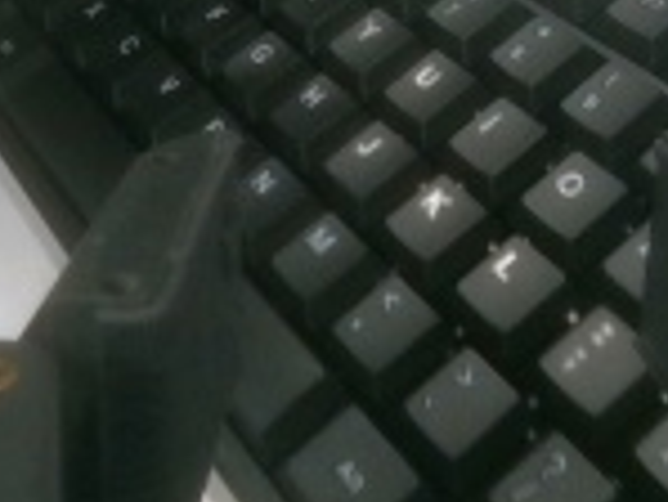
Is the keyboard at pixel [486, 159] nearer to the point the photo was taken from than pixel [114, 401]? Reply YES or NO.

NO

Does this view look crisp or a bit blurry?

It looks a bit blurry.

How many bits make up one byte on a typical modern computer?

Eight bits

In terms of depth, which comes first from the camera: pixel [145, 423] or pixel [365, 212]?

Pixel [145, 423]

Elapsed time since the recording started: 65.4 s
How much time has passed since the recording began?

65.4 seconds have passed since the recording began.

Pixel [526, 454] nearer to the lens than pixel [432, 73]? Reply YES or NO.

YES

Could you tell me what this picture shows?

It shows a close-up of a dark keyboard with pale lettering, with a dark gripper finger reaching in from the left.

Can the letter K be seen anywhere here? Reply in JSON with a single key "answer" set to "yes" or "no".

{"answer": "yes"}

